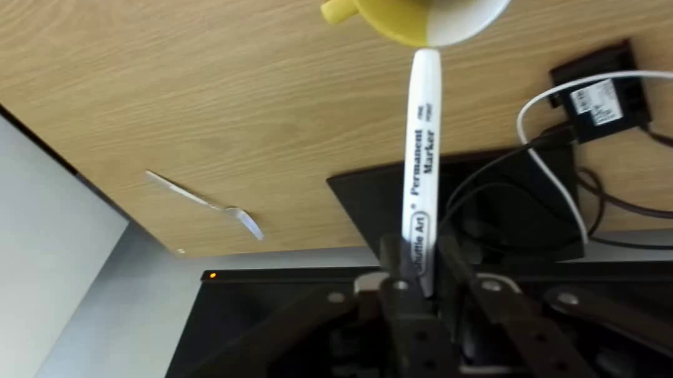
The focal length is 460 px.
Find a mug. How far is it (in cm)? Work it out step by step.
Pixel: (424, 15)
Opposite edges: (323, 16), (497, 16)
Span in the image = 497 − 323 = 174 px
Actual span ≈ 11.8 cm
Distance = focal length × actual span ÷ span in the image = 460 × 11.8 ÷ 174 = 31.2 cm
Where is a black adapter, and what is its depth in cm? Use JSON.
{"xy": [604, 104], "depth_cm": 40.5}
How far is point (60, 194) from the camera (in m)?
0.880
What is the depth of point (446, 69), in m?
0.434
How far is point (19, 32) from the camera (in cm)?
52.2
